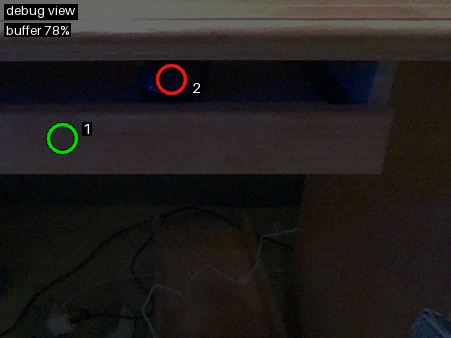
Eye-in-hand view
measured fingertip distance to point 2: 30 centimeters
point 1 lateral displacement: left: 8 centimeters
